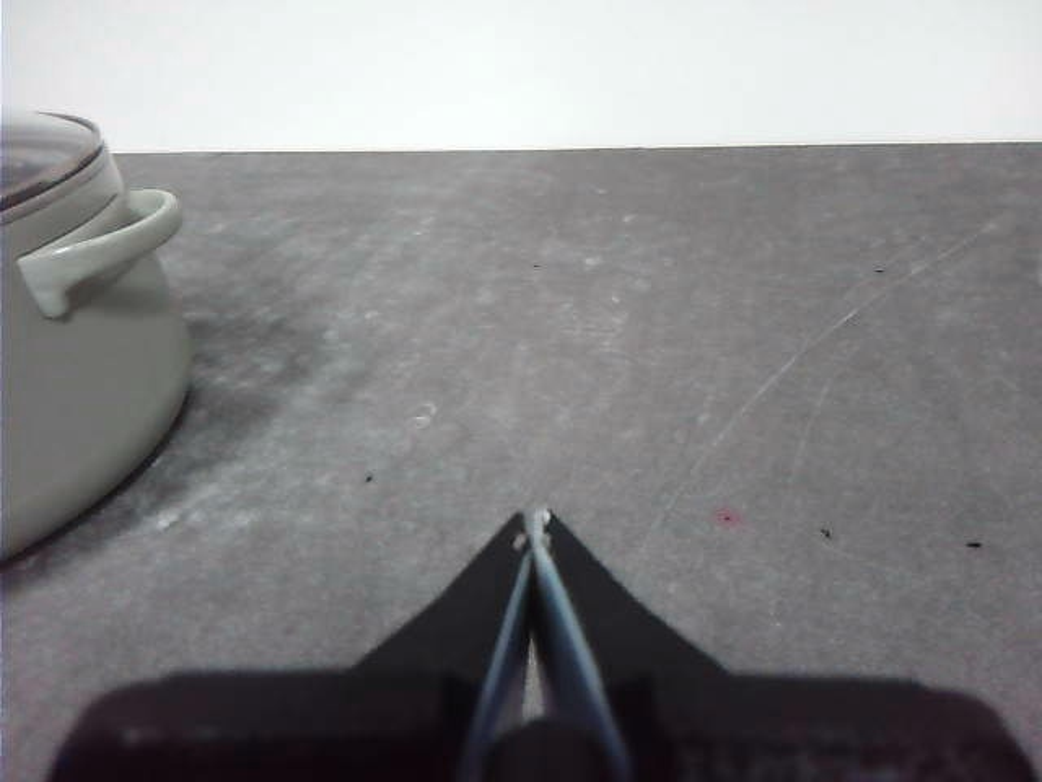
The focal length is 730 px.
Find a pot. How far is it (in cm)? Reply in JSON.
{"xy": [74, 341], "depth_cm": 28.4}
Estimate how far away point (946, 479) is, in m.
0.304
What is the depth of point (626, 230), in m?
0.556
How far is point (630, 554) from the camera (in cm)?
28.3
